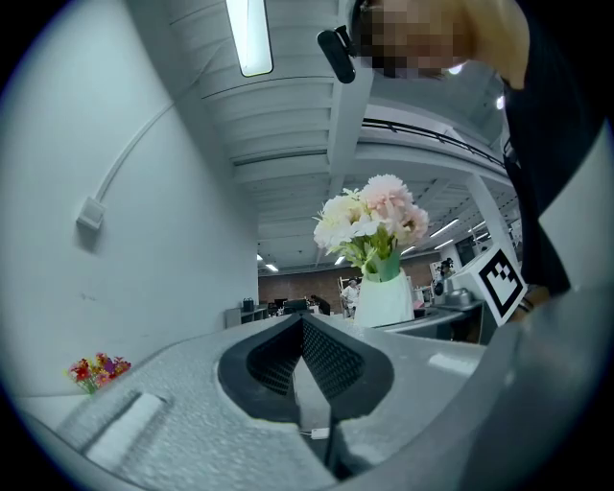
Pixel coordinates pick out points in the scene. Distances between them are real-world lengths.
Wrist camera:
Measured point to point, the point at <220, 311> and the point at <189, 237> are 24.4 inches apart.
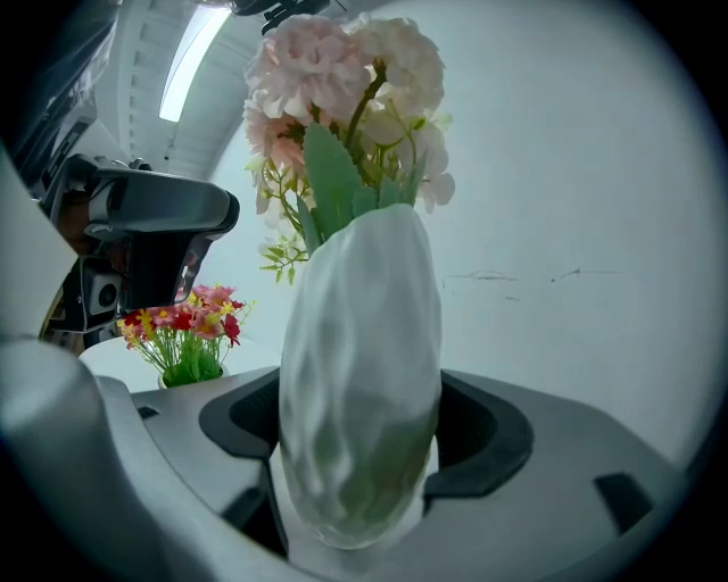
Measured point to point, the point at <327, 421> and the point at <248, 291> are 23.7 inches apart.
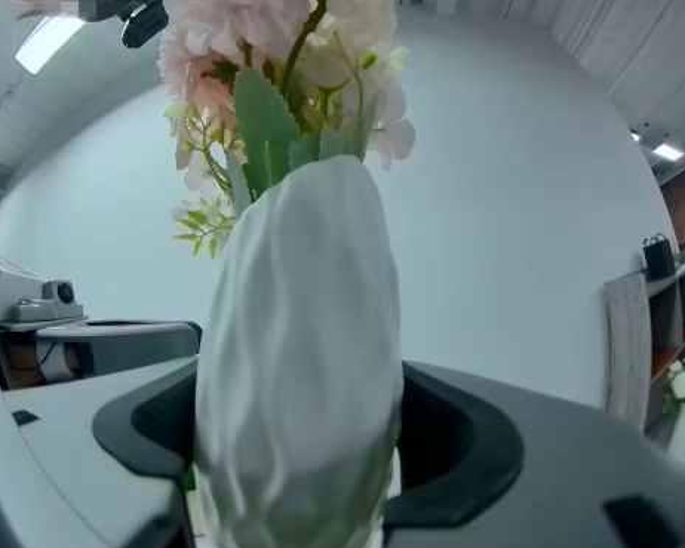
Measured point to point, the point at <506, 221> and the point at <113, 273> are 44.9 inches apart.
